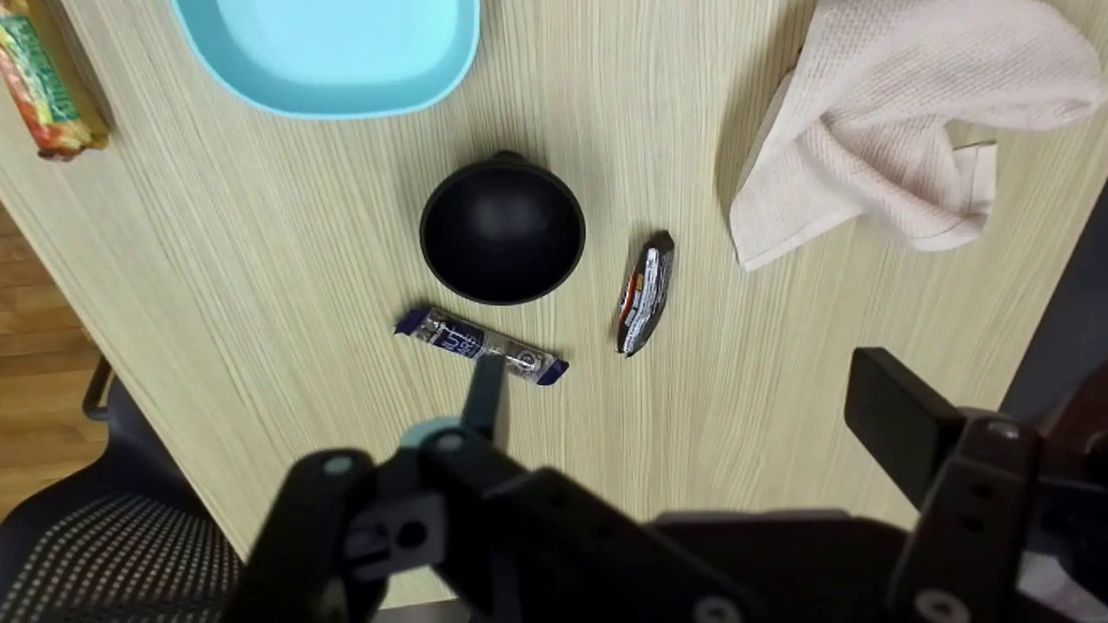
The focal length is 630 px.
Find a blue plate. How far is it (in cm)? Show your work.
Pixel: (338, 53)
Edge pixels: (199, 59), (473, 59)
Apparent size = 473 - 199 = 274 px
True size: about 17.4 cm
Depth = focal length * true size / apparent size = 630 * 17.4 / 274 = 40.0 cm
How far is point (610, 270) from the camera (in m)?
0.568
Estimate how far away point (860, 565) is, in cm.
8.3
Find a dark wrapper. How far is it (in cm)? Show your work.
Pixel: (646, 295)
Edge pixels: (626, 285), (665, 302)
Apparent size = sqrt((665 - 626)^2 + (302 - 285)^2) = 43 px
True size: about 3.8 cm
Depth = focal length * true size / apparent size = 630 * 3.8 / 43 = 55.7 cm
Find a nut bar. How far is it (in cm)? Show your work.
Pixel: (455, 333)
Edge pixels: (402, 315), (563, 373)
Apparent size = sqrt((563 - 402)^2 + (373 - 315)^2) = 171 px
True size: about 16.2 cm
Depth = focal length * true size / apparent size = 630 * 16.2 / 171 = 59.7 cm
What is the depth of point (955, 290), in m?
0.622
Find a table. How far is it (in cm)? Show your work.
Pixel: (259, 259)
Edge pixels: (52, 276), (1059, 276)
Apparent size = 1059 - 52 = 1007 px
True size: about 91.0 cm
Depth = focal length * true size / apparent size = 630 * 91.0 / 1007 = 56.9 cm
